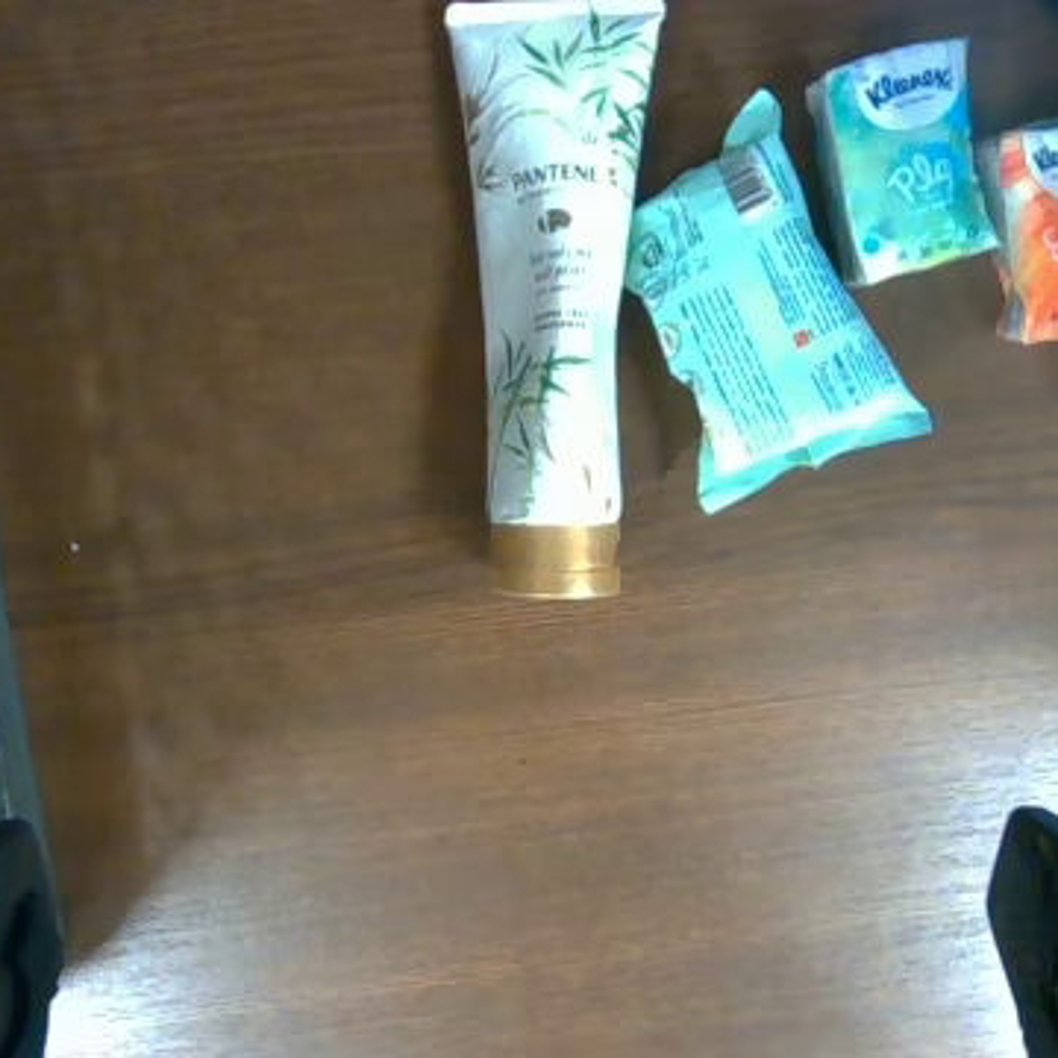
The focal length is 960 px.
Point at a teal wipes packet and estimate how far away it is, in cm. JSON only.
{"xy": [777, 357], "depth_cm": 32.8}
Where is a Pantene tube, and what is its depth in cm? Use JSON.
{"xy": [556, 57], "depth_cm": 32.8}
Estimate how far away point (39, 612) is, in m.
0.381
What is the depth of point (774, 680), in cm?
38.7
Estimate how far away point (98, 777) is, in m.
0.392
